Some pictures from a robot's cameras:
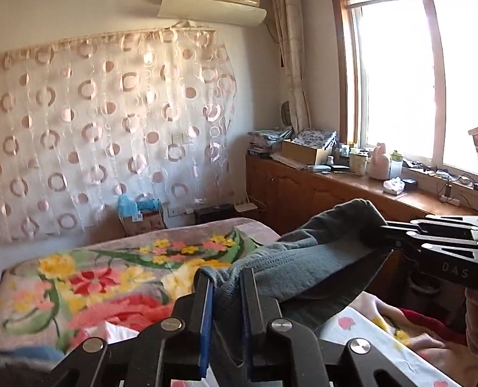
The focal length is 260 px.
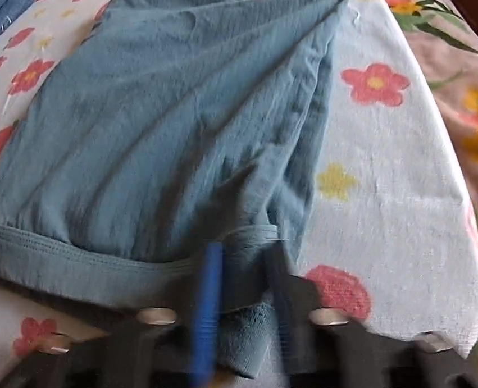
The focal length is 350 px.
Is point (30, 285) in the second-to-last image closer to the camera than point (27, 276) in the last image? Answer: No
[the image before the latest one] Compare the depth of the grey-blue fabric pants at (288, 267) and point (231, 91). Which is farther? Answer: Point (231, 91)
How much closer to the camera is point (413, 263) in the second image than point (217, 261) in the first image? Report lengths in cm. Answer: 94.5 cm
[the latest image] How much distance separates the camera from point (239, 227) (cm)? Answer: Roughly 13.2 cm
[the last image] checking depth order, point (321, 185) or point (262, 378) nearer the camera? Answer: Point (262, 378)
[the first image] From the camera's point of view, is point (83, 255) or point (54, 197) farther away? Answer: Point (54, 197)
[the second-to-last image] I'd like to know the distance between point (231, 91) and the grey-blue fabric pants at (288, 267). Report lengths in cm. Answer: Roughly 210.1 cm
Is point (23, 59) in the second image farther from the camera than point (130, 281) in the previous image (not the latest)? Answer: No
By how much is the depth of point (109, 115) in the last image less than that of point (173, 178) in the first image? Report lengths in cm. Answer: 175.4 cm
